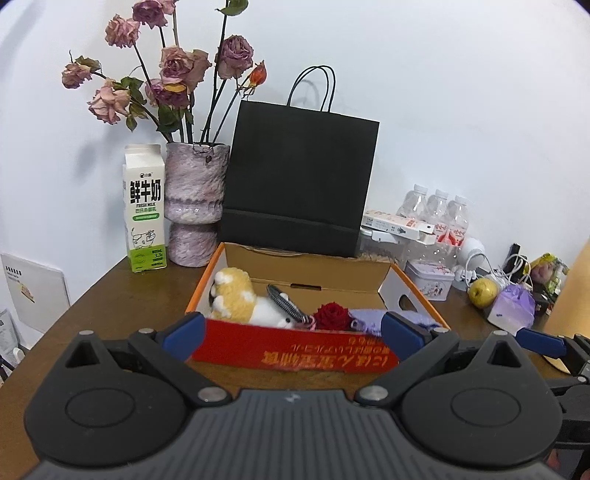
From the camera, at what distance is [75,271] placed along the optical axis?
0.640 meters

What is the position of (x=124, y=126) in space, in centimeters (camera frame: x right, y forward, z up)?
(-40.2, 51.8, 28.2)

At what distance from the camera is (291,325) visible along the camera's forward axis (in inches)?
13.72

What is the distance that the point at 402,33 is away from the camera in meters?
0.461

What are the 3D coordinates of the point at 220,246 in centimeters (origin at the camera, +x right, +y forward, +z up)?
(-12.4, 45.7, -0.1)

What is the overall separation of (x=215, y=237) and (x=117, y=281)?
0.213 metres

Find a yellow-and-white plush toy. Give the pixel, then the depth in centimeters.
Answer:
[236, 299], 34.2 centimeters

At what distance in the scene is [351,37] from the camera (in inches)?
18.48

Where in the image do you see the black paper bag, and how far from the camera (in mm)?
[299,181], 475 mm

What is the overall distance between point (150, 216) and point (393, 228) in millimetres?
448

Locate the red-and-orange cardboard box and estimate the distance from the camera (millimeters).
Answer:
(295, 351), 293 millimeters

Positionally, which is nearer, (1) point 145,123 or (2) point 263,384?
(2) point 263,384

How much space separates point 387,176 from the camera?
0.585 metres

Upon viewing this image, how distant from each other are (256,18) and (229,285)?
1.837 feet

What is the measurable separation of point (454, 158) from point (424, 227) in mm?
235

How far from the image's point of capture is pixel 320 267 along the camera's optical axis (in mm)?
505

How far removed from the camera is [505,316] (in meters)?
0.429

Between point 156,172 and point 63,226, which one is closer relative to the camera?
point 156,172

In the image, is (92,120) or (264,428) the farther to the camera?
(92,120)

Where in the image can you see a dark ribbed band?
(286, 305)

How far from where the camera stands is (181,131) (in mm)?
425
